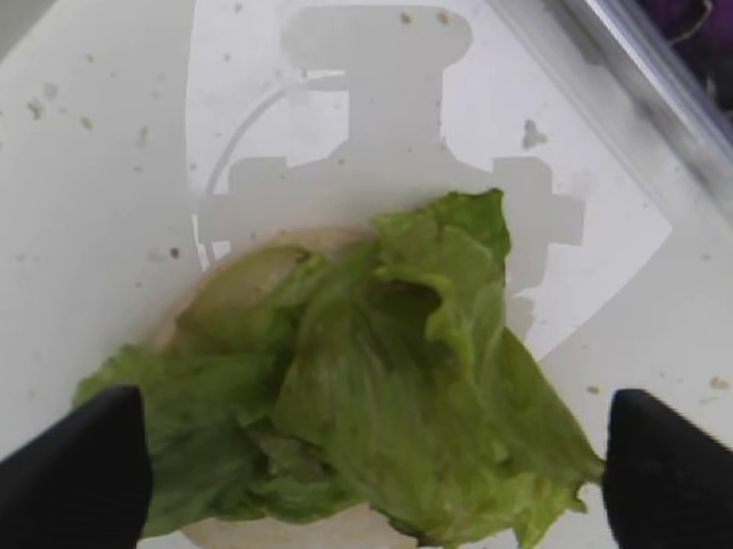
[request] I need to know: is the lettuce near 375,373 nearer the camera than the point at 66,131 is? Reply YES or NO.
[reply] YES
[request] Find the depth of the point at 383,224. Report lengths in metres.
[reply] 0.154 metres
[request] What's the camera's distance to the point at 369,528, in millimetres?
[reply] 179 millimetres
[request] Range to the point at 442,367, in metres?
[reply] 0.136 metres
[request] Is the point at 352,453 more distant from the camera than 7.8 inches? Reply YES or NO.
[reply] NO
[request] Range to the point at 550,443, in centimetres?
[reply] 14.1 centimetres
